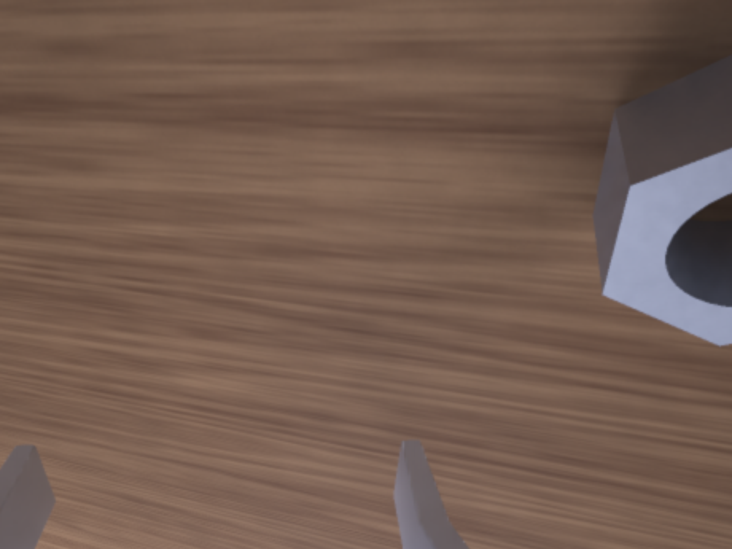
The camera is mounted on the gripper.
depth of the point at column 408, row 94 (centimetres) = 9.4
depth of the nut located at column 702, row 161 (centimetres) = 7.1
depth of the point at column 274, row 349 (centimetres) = 16.4
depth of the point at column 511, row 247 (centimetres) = 11.5
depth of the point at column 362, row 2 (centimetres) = 8.4
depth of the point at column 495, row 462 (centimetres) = 18.7
